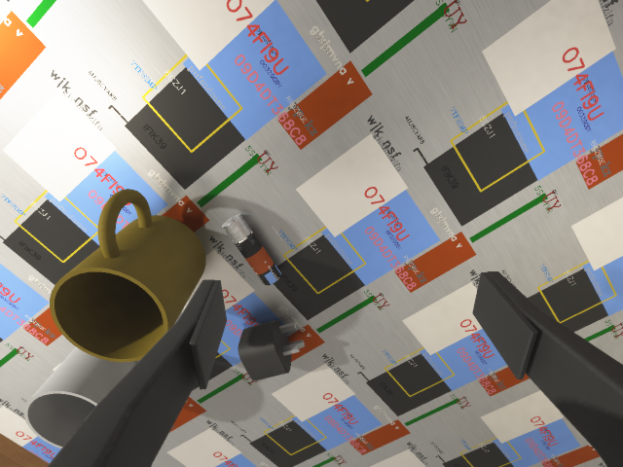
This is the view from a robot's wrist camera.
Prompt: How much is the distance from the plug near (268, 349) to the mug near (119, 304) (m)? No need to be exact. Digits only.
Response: 0.13

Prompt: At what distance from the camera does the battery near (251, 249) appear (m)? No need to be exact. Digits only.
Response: 0.30

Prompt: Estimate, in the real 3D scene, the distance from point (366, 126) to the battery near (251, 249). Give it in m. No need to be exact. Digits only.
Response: 0.13

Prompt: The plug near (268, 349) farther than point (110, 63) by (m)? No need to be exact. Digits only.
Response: 0.06

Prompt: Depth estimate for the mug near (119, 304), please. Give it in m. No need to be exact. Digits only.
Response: 0.30

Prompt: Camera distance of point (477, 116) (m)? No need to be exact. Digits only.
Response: 0.27

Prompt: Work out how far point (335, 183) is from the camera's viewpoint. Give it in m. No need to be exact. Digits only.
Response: 0.29

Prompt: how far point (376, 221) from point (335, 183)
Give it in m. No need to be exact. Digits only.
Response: 0.05

